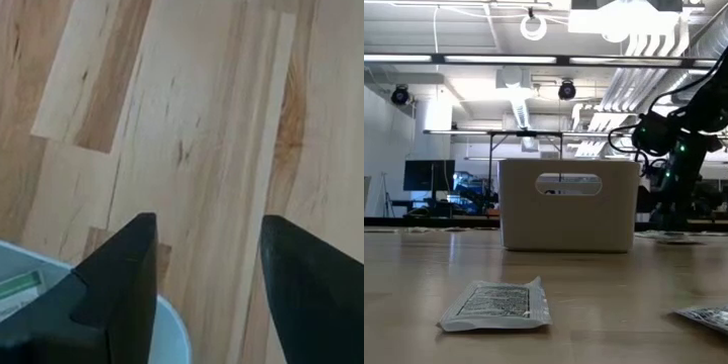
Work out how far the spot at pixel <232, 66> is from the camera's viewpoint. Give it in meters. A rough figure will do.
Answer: 0.26
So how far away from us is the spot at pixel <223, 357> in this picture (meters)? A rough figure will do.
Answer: 0.23
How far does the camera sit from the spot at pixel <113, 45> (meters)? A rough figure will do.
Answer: 0.26
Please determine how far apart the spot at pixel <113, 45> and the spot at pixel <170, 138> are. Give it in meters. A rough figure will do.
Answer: 0.06
